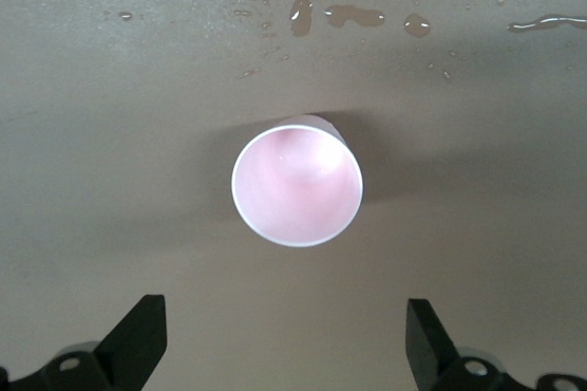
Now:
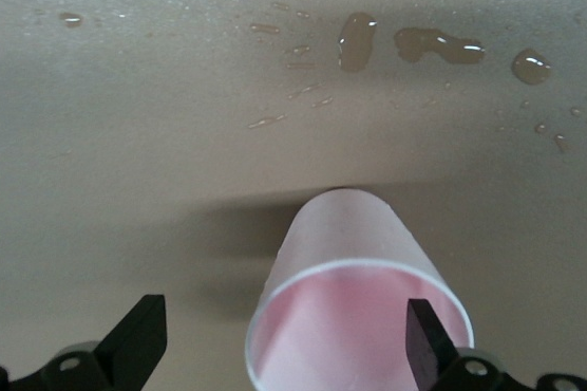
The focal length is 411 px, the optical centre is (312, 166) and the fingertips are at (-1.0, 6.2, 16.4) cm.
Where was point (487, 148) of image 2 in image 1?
[395, 82]
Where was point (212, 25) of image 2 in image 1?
[211, 13]
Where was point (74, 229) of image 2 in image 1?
[127, 158]
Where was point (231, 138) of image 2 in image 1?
[227, 86]
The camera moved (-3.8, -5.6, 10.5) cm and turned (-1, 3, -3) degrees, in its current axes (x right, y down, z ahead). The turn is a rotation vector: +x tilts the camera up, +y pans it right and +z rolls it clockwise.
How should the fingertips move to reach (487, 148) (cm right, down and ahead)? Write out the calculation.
Same point in image 1: (395, 82)
Lens distortion: small
Without the rotation = (395, 82) rotated by (1, -3, 3) degrees = (378, 79)
Disparity in x = 378 - 487 = -109 px
Pixels from centre = 378 - 312 = 66 px
Depth = (focal length * move right - pixels from centre * move ahead) / disparity = (411 * (-3.8) - 66 * 10.5) / (-109) = (-1561.8 - 693) / (-109) = -2254.8 / (-109) = 20.7 cm
Right of the camera = (x - centre x) * depth / focal length = (487 - 312) * 20.7 / 411 = 8.8 cm
Down from the camera = (y - centre y) * depth / focal length = (148 - 166) * 20.7 / 411 = -0.9 cm
Offset = (right, down, depth) - fingertips = (8.8, -0.9, 20.7) - (-1.0, 6.2, 16.4) = (9.8, -7.1, 4.3) cm
If I closed now, would that point be between the fingertips? no
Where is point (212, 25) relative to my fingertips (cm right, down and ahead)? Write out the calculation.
Same point in image 1: (211, 13)
Lens distortion: small
Without the rotation = (211, 13) rotated by (1, -3, 3) degrees = (196, -3)
Disparity in y = -3 - 25 = -28 px
Pixels from centre = -3 - 166 = -169 px
Depth = (focal length * move down - pixels from centre * move ahead) / disparity = (411 * (-5.6) - (-169) * 10.5) / (-28) = (-2301.6 - (-1774.5)) / (-28) = -527.1 / (-28) = 18.8 cm
Right of the camera = (x - centre x) * depth / focal length = (212 - 312) * 18.8 / 411 = -4.6 cm
Down from the camera = (y - centre y) * depth / focal length = (25 - 166) * 18.8 / 411 = -6.4 cm
Offset = (right, down, depth) - fingertips = (-4.6, -6.4, 18.8) - (-1.0, 6.2, 16.4) = (-3.6, -12.6, 2.4) cm
If I closed now, would that point be between the fingertips? no
